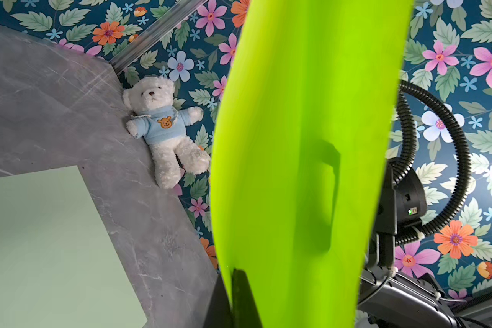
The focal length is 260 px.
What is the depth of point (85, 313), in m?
0.386
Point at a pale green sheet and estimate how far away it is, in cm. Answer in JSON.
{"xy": [42, 285], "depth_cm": 35.7}
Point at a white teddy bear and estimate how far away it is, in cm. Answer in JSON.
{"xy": [160, 122], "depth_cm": 72.3}
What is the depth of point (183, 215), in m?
0.734
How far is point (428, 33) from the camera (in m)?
0.624
